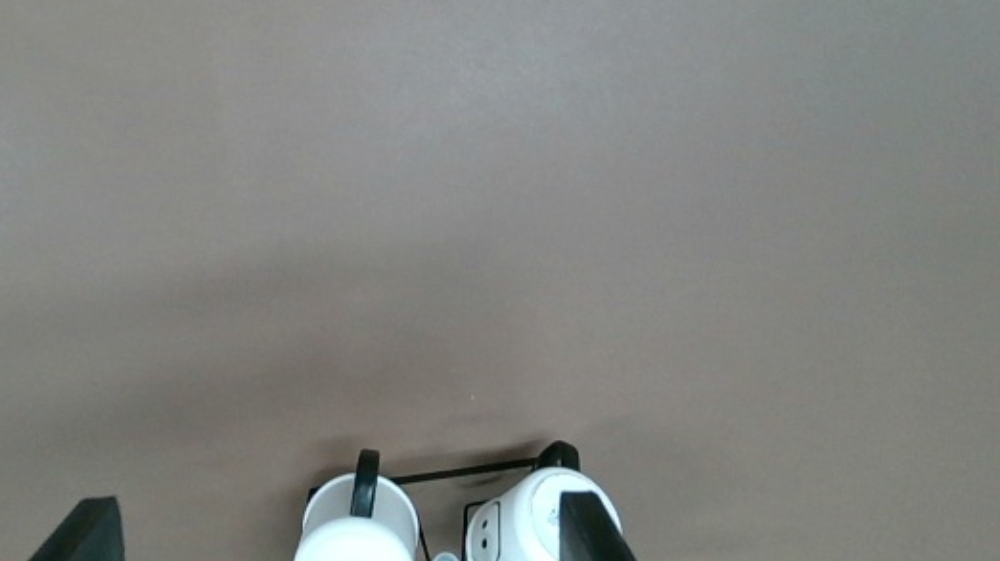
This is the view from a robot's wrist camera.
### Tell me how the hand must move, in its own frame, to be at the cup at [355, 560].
0.5 inches to the left; 8.2 inches down; 13.2 inches forward

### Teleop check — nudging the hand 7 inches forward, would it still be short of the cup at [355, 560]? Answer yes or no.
yes

